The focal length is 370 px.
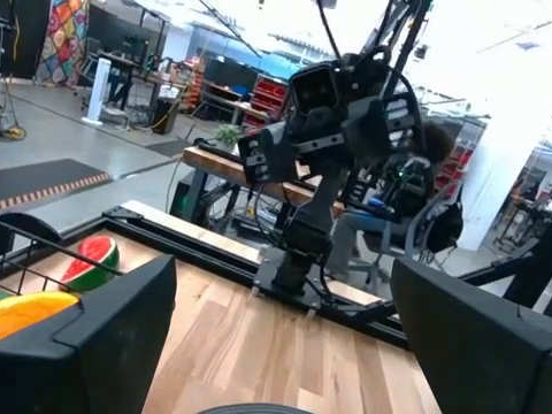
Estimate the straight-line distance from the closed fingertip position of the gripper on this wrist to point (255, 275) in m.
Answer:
0.606

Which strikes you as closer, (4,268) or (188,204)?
(4,268)

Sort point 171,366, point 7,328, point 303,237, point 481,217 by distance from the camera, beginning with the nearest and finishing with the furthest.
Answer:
point 7,328 → point 171,366 → point 303,237 → point 481,217

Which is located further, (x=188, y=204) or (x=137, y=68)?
(x=137, y=68)

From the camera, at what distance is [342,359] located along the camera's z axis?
582mm

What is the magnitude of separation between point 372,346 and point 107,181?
327.1 cm

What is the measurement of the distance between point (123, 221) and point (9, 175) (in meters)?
2.750

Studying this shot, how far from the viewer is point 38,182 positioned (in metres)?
2.835

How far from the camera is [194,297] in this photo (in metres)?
0.597

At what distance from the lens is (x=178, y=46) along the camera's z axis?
5556 mm

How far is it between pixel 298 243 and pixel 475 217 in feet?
16.634

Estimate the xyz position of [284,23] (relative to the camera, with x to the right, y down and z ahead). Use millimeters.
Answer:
(114, -2558, 5202)

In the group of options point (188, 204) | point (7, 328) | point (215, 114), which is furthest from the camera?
point (215, 114)

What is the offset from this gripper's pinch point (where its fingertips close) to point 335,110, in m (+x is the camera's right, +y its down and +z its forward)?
(0.063, -0.131, 0.325)

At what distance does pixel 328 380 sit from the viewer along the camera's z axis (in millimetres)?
525

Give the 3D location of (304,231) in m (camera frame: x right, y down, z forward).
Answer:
(0.048, 0.043, 0.649)

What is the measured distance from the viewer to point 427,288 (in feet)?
0.295

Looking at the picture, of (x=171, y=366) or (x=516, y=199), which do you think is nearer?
(x=171, y=366)

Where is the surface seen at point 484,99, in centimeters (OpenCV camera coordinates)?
(262.1, -135.3, 479.5)

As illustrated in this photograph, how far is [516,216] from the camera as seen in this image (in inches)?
203.58

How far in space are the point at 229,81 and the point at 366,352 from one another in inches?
213.39

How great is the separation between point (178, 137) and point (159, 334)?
6.134 meters

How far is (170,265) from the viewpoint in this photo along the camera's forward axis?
98mm

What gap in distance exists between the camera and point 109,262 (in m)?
0.540

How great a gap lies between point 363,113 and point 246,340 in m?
0.352

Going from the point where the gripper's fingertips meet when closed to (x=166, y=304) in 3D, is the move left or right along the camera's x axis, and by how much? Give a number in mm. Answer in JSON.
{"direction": "left", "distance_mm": 33}

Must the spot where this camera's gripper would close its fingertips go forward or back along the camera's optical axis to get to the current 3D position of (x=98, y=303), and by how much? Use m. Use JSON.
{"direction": "back", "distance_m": 0.039}
